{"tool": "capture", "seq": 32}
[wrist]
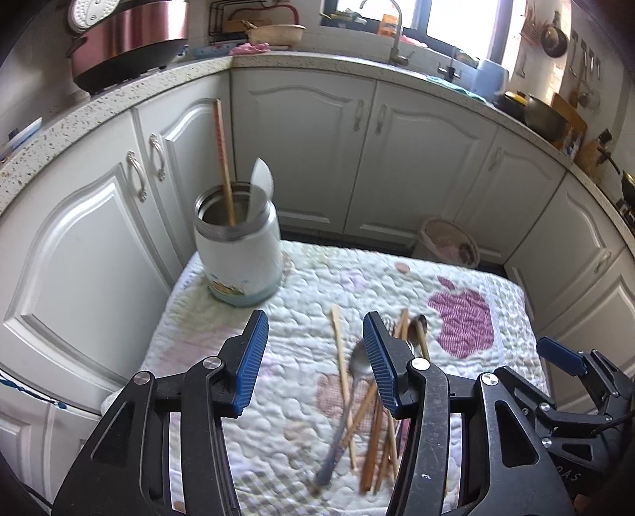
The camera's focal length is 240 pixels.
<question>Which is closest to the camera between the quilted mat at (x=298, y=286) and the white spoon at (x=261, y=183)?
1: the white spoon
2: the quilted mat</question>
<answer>1</answer>
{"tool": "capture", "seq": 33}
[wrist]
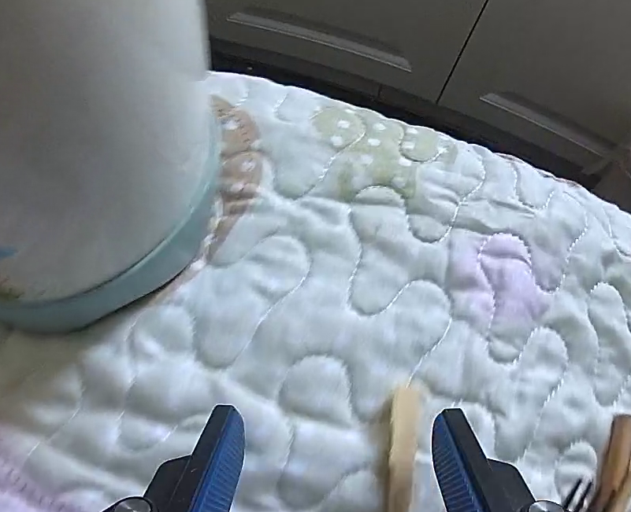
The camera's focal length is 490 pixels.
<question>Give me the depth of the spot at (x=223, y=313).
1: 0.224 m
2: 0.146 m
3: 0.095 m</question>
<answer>2</answer>
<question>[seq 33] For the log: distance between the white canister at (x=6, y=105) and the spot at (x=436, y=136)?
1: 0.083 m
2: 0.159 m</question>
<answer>2</answer>
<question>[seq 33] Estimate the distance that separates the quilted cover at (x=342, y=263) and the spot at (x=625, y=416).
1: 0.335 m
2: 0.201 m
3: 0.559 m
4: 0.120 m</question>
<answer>4</answer>
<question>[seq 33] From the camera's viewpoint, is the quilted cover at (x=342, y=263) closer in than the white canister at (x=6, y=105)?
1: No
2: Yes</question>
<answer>1</answer>
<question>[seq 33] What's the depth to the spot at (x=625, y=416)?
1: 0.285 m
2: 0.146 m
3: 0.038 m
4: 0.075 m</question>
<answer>2</answer>
